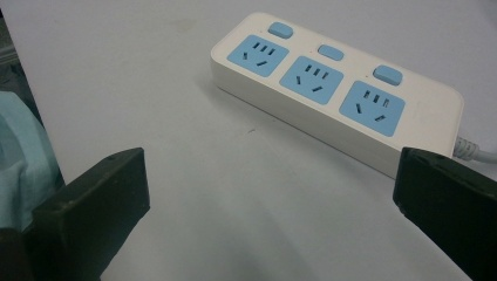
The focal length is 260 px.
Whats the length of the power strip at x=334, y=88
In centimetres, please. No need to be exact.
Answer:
16 cm
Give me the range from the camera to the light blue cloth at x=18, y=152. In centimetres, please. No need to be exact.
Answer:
18 cm
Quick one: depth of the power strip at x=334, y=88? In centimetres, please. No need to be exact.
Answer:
17 cm
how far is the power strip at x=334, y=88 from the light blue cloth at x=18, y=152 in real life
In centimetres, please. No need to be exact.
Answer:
22 cm
